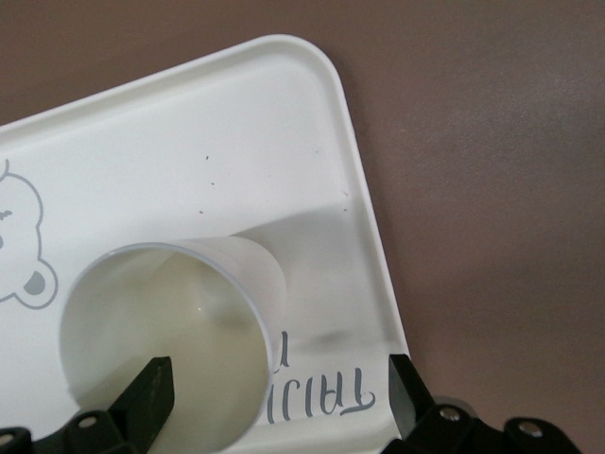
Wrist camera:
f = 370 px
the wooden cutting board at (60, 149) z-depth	not in view
the spot at pixel (367, 412) depth value	20.0 cm
tray position in the image	(189, 161)
